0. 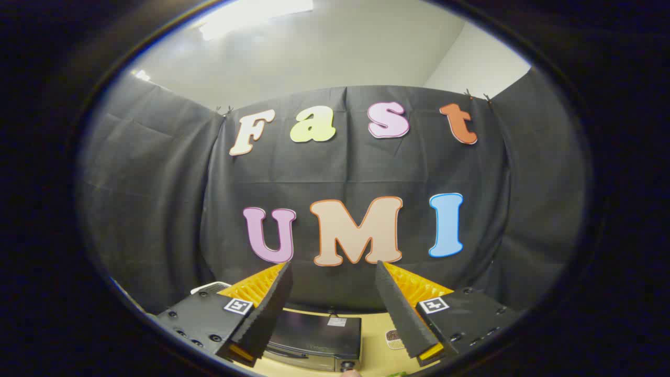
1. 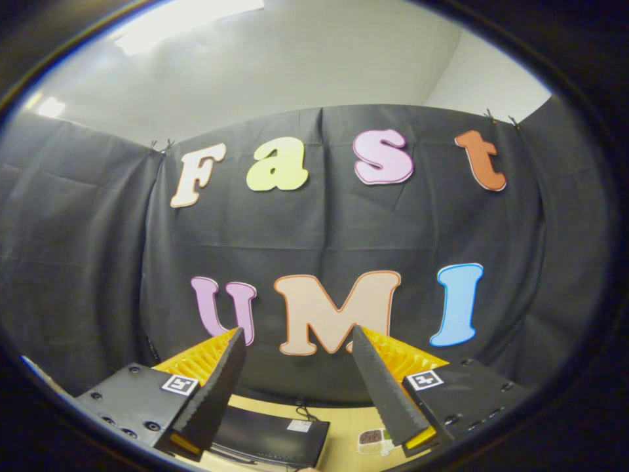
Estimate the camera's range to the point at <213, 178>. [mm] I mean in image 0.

about 782 millimetres

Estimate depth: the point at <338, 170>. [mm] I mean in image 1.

about 655 millimetres

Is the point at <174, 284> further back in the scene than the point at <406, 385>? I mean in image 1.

yes

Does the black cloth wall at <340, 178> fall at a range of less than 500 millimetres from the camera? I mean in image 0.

no

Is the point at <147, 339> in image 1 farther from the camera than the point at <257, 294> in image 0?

yes

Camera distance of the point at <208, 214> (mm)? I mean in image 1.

about 723 millimetres

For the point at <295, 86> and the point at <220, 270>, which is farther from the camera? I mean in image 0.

the point at <295, 86>

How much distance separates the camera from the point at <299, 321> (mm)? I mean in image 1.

about 583 millimetres

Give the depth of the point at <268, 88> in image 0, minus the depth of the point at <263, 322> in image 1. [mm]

471 millimetres

